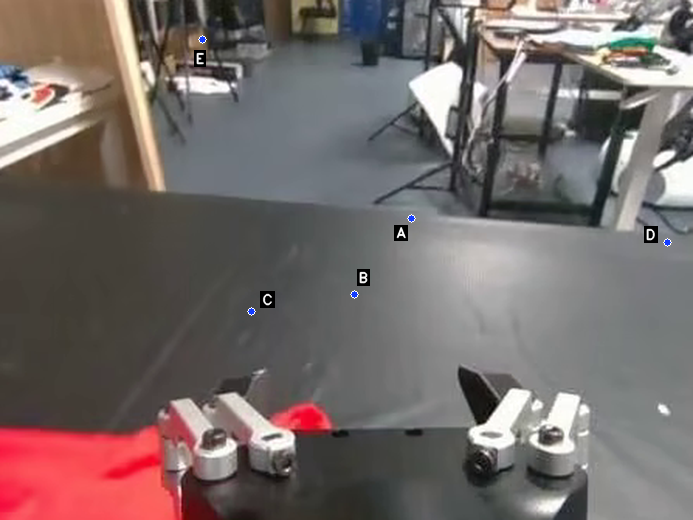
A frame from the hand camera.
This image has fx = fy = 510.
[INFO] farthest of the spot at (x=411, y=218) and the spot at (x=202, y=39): spot at (x=202, y=39)
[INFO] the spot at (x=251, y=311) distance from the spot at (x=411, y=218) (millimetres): 227
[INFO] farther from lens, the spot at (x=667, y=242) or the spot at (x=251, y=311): spot at (x=667, y=242)
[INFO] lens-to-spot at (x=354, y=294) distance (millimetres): 449
